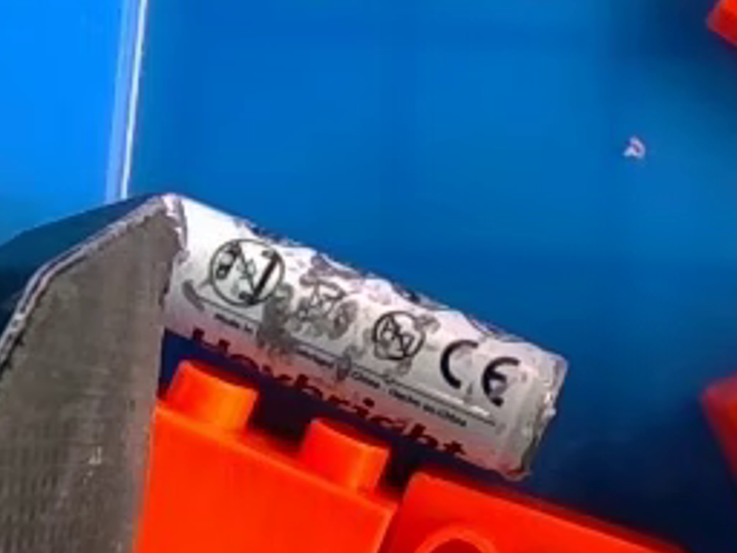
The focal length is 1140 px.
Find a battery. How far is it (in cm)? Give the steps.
Pixel: (367, 326)
Opposite edges: (331, 398), (382, 279)
Span in the image = √((382 - 331)² + (398 - 279)²) = 129 px
True span ≈ 1.3 cm
Depth = focal length · true span / span in the image = 1140 · 1.3 / 129 = 11.5 cm
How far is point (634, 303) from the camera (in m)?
0.12
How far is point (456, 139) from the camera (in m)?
0.13
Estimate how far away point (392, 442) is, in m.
0.12
